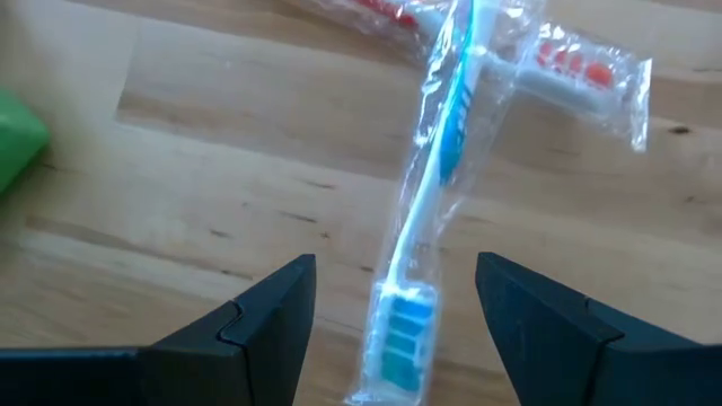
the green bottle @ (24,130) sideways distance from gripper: left: 128 mm
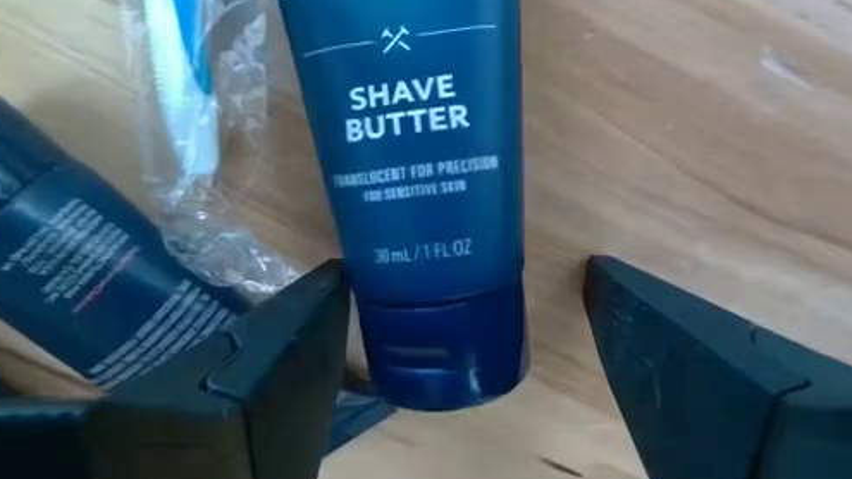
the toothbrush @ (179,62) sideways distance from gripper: left: 51 mm
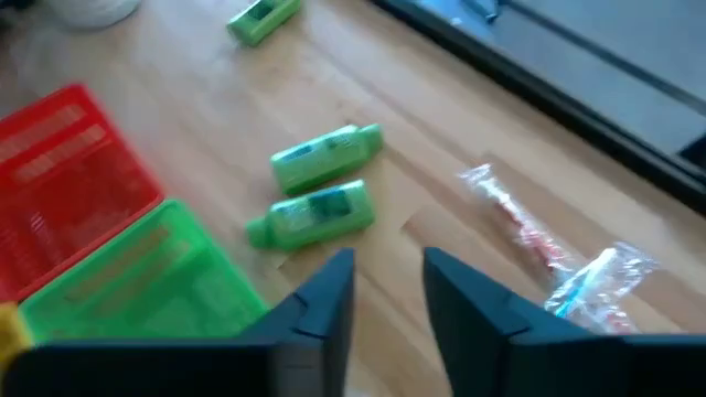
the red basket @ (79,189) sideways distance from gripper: left: 260 mm
